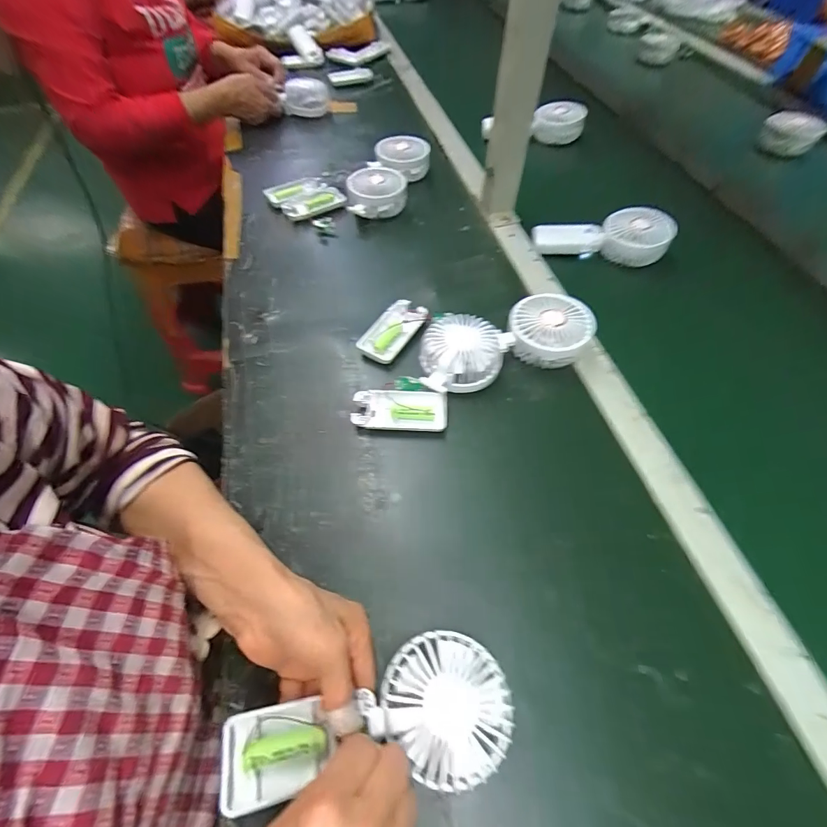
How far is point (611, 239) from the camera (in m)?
0.551
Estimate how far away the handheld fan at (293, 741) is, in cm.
25.7
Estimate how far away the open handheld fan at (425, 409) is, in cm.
43.3
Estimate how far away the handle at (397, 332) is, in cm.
48.4
